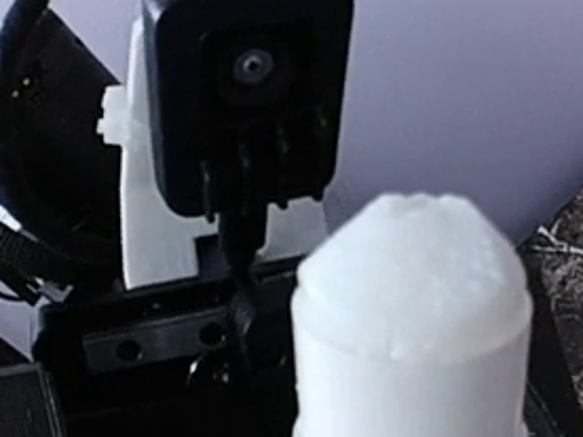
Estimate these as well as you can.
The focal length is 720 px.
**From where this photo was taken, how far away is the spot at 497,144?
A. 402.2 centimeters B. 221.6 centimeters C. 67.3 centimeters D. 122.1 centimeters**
C

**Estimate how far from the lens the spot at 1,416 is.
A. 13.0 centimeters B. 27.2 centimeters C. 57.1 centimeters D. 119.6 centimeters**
A

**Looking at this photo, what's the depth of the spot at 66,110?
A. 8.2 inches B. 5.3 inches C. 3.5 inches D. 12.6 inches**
A

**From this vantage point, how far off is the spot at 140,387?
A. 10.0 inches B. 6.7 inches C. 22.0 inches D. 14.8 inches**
B

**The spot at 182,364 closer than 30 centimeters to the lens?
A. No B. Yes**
B

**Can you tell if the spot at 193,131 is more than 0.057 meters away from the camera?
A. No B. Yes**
B

